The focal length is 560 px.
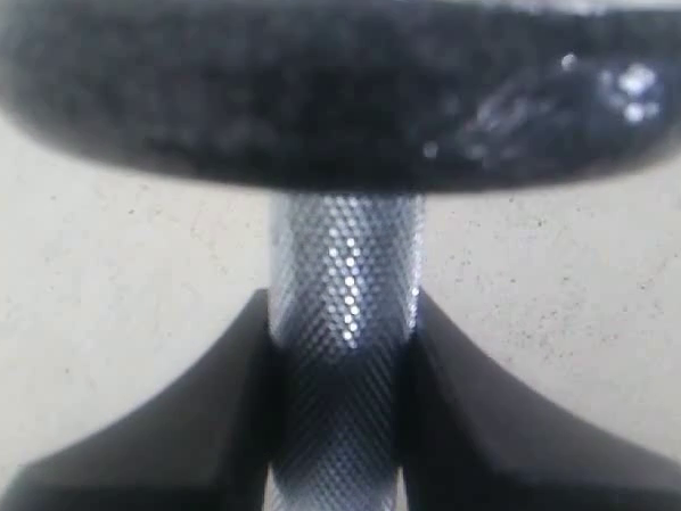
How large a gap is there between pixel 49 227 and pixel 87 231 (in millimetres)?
15

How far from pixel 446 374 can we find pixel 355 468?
0.03 meters

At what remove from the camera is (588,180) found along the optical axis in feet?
0.67

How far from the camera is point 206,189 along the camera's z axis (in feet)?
0.67

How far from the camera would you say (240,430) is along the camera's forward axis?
0.07 meters

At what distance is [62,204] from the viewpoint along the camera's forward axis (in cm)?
20.9

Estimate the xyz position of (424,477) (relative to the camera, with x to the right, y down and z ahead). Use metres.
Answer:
(0.013, 0.035, 0.093)

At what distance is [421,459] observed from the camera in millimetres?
95

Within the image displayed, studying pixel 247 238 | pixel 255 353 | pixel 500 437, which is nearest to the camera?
pixel 500 437

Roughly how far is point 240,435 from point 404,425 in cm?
4.3

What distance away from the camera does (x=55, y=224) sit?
209 millimetres

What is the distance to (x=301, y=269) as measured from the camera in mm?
94

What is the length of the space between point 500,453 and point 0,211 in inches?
8.29

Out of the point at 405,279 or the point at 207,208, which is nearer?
the point at 405,279

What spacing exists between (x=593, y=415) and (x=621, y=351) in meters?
0.02

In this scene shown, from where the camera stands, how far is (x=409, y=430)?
10.4 cm

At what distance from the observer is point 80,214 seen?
208 mm

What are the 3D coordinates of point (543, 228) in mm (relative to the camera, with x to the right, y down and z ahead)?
(73, -10, 202)

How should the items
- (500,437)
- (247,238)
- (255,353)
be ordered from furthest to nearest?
(247,238) > (255,353) > (500,437)

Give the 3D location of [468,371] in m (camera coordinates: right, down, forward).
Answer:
(0.020, 0.018, 0.089)

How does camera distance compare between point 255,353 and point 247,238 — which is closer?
point 255,353

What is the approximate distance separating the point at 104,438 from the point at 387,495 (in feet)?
0.19

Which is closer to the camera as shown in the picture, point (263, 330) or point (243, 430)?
point (243, 430)
